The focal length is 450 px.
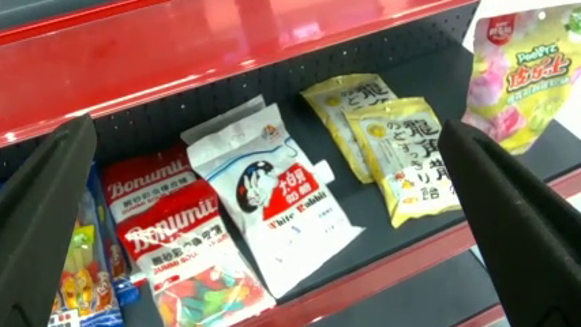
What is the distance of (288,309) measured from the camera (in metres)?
0.52

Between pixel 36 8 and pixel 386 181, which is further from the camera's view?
pixel 386 181

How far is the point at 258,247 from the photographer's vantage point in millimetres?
525

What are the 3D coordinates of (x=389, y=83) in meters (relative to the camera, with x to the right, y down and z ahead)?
(0.156, -0.127, 0.735)

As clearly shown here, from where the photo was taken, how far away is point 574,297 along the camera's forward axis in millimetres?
86

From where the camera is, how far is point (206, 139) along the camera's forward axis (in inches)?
21.89

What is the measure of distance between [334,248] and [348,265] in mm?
25

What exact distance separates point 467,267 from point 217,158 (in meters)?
0.65

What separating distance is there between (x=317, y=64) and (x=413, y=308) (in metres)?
0.53

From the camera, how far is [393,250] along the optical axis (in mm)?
569

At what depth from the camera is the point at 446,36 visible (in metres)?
0.78

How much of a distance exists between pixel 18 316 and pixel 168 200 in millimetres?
458

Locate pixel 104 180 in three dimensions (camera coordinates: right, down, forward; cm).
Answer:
(-25.2, 2.4, 58.3)

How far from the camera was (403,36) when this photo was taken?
0.73 meters

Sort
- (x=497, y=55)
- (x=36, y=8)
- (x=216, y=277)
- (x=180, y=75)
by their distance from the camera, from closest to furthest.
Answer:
1. (x=36, y=8)
2. (x=180, y=75)
3. (x=216, y=277)
4. (x=497, y=55)

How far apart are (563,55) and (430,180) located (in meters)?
0.22

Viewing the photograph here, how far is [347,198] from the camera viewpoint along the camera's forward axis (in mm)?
602

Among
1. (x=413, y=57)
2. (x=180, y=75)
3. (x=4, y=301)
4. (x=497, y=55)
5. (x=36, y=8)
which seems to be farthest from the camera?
(x=413, y=57)

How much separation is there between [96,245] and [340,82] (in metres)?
0.43

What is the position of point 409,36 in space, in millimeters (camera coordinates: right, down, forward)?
(190, -205, 741)

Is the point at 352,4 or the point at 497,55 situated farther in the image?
the point at 497,55

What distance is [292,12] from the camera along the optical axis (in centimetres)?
19.2

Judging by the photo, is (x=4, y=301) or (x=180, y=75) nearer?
(x=4, y=301)
